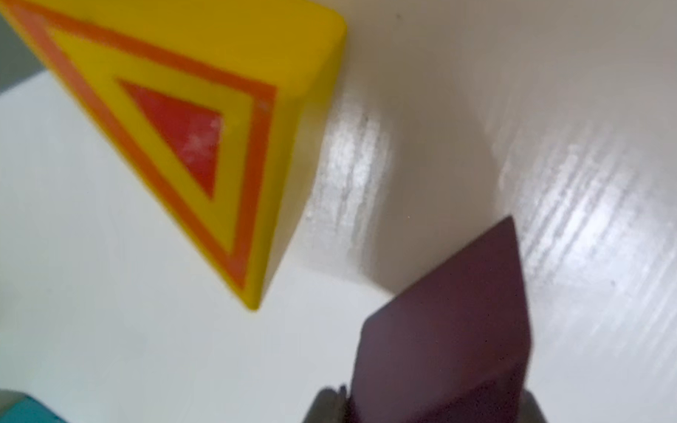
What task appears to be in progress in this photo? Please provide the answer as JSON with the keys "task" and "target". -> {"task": "approaching or handling a block on a pale surface", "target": "triangular block"}
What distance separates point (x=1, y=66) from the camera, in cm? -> 8.0
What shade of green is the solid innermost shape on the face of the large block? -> The solid innermost shape is red, not green.
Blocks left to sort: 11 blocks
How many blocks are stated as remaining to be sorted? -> There are 11 blocks left to sort.
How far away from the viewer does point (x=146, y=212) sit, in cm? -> 11.7
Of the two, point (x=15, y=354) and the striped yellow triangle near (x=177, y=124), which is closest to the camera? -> striped yellow triangle near (x=177, y=124)
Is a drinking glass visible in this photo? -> No, none is visible.
